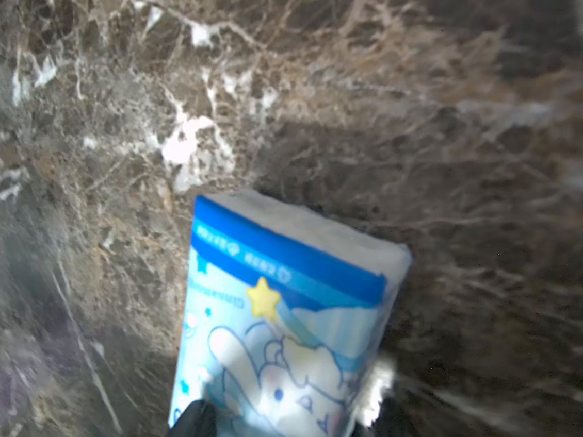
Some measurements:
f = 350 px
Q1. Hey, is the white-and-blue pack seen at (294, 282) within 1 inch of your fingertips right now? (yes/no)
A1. No

